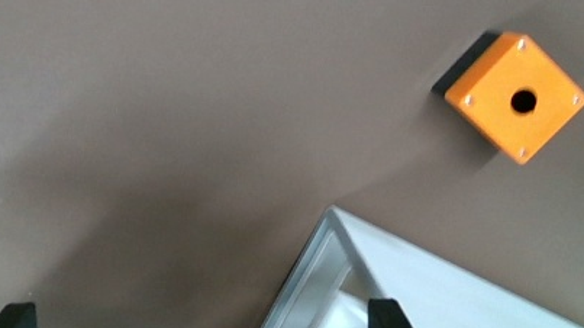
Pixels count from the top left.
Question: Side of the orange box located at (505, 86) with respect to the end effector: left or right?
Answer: Right.

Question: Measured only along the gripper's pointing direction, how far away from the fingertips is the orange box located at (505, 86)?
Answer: 27.5 centimetres.

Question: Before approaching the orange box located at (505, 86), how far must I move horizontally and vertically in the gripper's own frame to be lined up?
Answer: Right: 22.0 centimetres; up: 4.4 centimetres.

